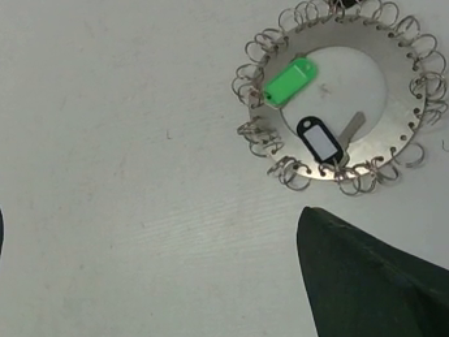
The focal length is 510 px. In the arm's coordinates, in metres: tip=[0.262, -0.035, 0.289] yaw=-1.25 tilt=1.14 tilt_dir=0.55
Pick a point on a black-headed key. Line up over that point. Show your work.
Black-headed key: at (316, 138)
Spot straight below the gripper: (317, 246)
Error right in the picture ≈ 0.004 m
Error up in the picture ≈ 0.086 m
Picture right, in the arm's axes = (cos(yaw), sin(yaw)) = (cos(-1.25), sin(-1.25)) = (0.315, -0.949)
Picture up, in the arm's axes = (-sin(yaw), cos(yaw)) = (0.949, 0.315)
Move = error right × picture right + error up × picture up = 0.004 × (0.315, -0.949) + 0.086 × (0.949, 0.315) = (0.083, 0.023) m
New position = tip + move = (0.262, -0.035) + (0.083, 0.023) = (0.345, -0.012) m
Distance to move = √(0.083² + 0.023²) = 0.086 m
Lined up already (within 0.02 m)? 0.086 ≥ 0.02, so no
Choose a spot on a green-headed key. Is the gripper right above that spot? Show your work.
Green-headed key: at (289, 81)
Spot straight below the gripper: (317, 246)
Error right in the picture ≈ -0.014 m
Error up in the picture ≈ 0.138 m
Picture right, in the arm's axes = (cos(yaw), sin(yaw)) = (cos(-1.25), sin(-1.25)) = (0.315, -0.949)
Picture up, in the arm's axes = (-sin(yaw), cos(yaw)) = (0.949, 0.315)
Move = error right × picture right + error up × picture up = -0.014 × (0.315, -0.949) + 0.138 × (0.949, 0.315) = (0.127, 0.057) m
New position = tip + move = (0.262, -0.035) + (0.127, 0.057) = (0.389, 0.022) m
Distance to move = √(0.127² + 0.057²) = 0.139 m
Lined up (within 0.02 m)? 0.139 ≥ 0.02, so no
